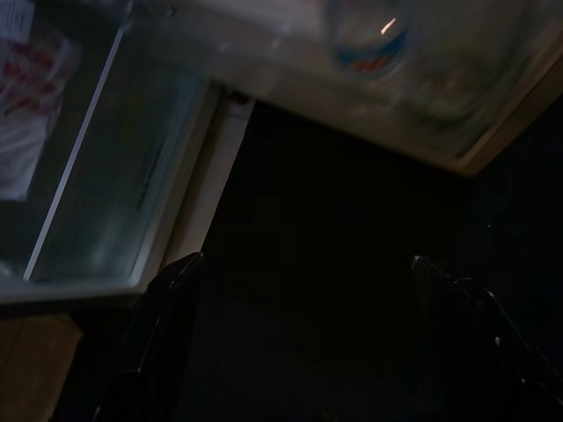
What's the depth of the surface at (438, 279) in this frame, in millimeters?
about 92 mm

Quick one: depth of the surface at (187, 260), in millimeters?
about 97 mm

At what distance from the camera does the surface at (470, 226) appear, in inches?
about 14.5 in

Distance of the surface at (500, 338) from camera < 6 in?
yes

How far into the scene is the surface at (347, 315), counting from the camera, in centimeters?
about 38.9 cm

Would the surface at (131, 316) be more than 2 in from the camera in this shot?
yes

